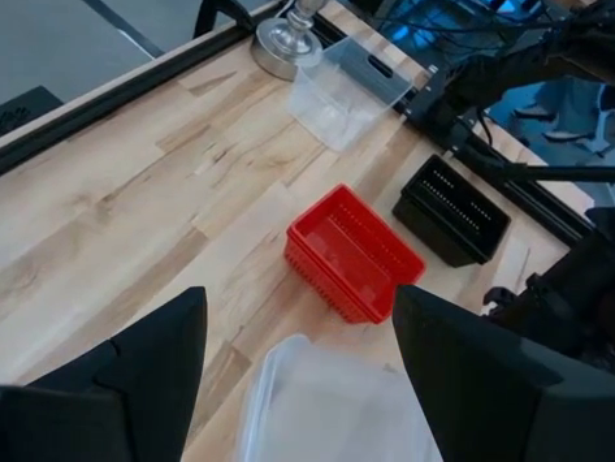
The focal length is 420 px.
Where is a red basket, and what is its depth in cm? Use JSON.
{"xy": [345, 251], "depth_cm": 58.0}
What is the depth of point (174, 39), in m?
2.071
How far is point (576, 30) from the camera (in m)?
0.452
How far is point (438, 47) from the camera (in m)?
2.573
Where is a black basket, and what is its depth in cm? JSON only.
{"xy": [444, 208], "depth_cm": 63.9}
